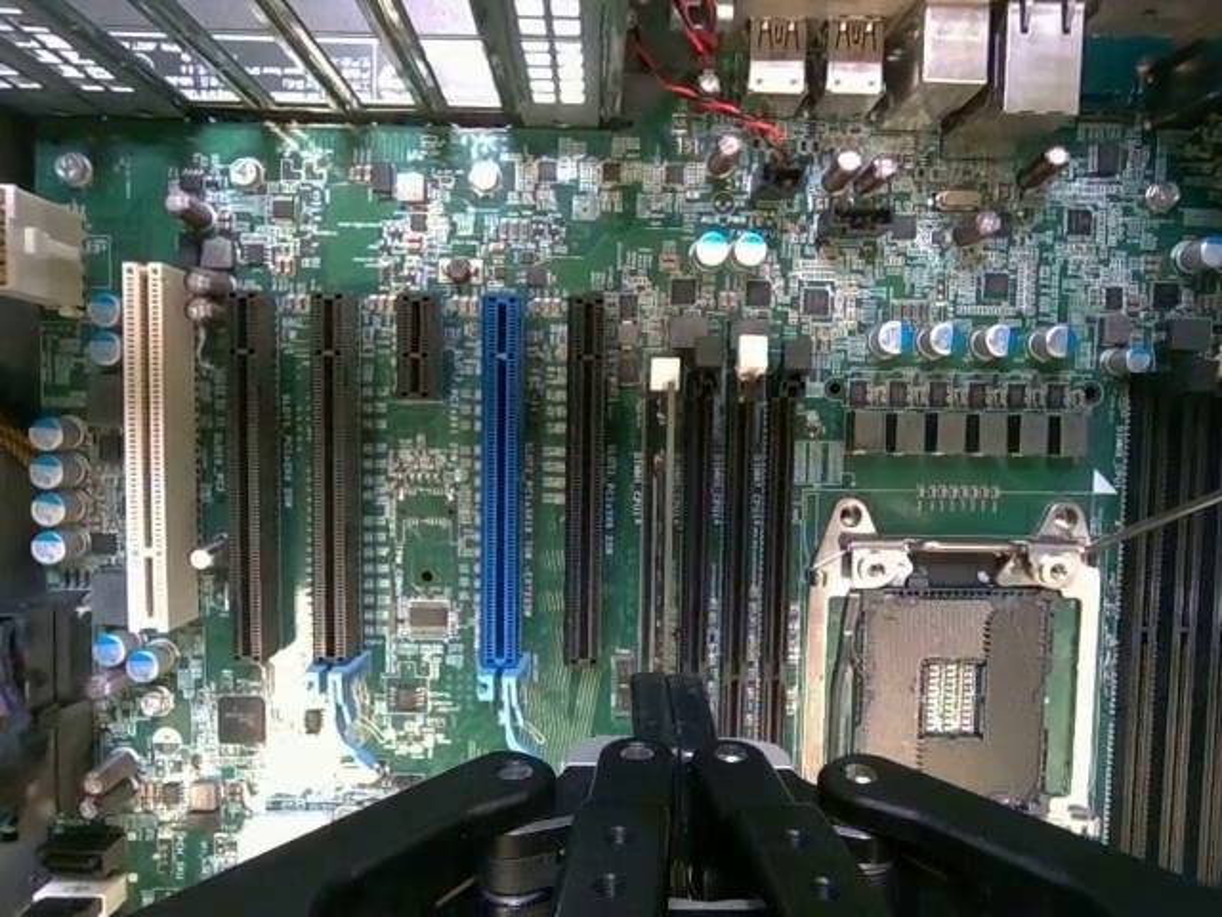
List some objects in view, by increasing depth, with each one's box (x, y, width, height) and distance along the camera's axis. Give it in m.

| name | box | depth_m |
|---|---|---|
| white plastic connector | [0, 185, 84, 132] | 0.166 |
| white plastic connector | [735, 334, 34, 48] | 0.172 |
| white expansion slot | [122, 262, 77, 370] | 0.172 |
| silver capacitor | [185, 267, 52, 33] | 0.175 |
| silver capacitor | [164, 191, 52, 42] | 0.176 |
| black expansion slot | [678, 336, 48, 342] | 0.177 |
| white plastic connector | [649, 357, 33, 35] | 0.177 |
| black expansion slot | [311, 294, 52, 369] | 0.178 |
| black expansion slot | [225, 290, 59, 373] | 0.180 |
| silver capacitor | [78, 779, 59, 42] | 0.180 |
| black expansion slot | [395, 292, 50, 109] | 0.181 |
| blue expansion slot | [479, 292, 46, 380] | 0.182 |
| black expansion slot | [565, 294, 42, 371] | 0.182 |
| silver capacitor | [915, 321, 42, 40] | 0.184 |
| silver capacitor | [1025, 325, 50, 38] | 0.184 |
| silver capacitor | [968, 323, 46, 38] | 0.185 |
| black expansion slot | [760, 338, 53, 405] | 0.185 |
| silver capacitor | [1170, 235, 52, 40] | 0.185 |
| white plastic connector | [32, 873, 96, 44] | 0.187 |
| silver capacitor | [82, 747, 57, 50] | 0.188 |

